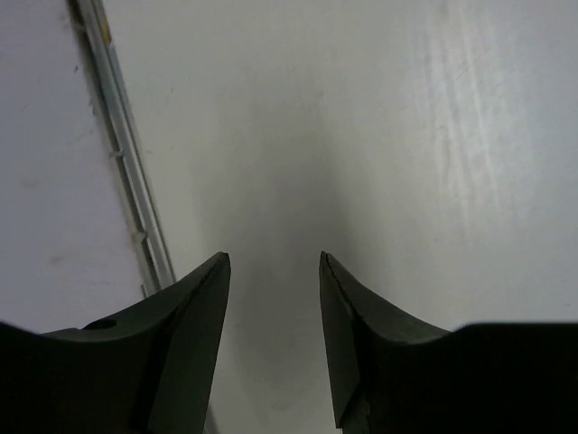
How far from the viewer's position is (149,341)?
0.211 feet

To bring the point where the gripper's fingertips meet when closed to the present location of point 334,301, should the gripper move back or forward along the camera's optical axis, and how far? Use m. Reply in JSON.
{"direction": "back", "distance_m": 0.042}

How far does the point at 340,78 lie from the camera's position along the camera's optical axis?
0.21 metres

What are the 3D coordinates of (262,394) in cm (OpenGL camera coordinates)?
(-2.0, -12.8, -26.3)

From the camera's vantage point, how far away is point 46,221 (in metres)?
0.28

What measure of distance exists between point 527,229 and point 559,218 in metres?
0.02

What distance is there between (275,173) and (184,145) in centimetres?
6.8

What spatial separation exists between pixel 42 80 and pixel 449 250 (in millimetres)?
305

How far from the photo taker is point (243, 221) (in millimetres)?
242

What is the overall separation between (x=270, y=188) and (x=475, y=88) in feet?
0.43

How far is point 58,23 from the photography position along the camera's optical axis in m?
0.25

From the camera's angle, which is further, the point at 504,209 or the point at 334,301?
the point at 504,209

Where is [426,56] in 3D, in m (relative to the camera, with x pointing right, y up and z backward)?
(0.076, 0.092, -0.195)

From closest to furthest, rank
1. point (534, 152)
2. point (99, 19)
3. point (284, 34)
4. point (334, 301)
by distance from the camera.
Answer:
1. point (334, 301)
2. point (534, 152)
3. point (284, 34)
4. point (99, 19)

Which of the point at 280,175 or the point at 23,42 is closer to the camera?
the point at 280,175

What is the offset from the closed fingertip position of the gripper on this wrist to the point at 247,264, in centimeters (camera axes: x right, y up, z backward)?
(-2.3, -1.3, -9.8)

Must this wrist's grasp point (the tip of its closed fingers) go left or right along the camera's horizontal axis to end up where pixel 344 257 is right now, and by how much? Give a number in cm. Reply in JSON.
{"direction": "right", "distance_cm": 4.2}

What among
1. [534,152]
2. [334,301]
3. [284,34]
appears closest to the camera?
[334,301]

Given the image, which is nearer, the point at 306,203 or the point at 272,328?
the point at 306,203

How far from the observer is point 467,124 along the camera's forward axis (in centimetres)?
19.5

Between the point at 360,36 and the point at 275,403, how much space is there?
0.831 ft

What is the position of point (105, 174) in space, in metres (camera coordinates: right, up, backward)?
(-0.135, 0.035, -0.258)

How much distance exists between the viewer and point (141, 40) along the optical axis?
0.24 metres

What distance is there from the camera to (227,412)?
0.900 ft

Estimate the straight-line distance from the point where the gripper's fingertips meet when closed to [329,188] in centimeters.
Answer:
8.8

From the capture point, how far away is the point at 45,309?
11.76 inches

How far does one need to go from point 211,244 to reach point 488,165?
18.2cm
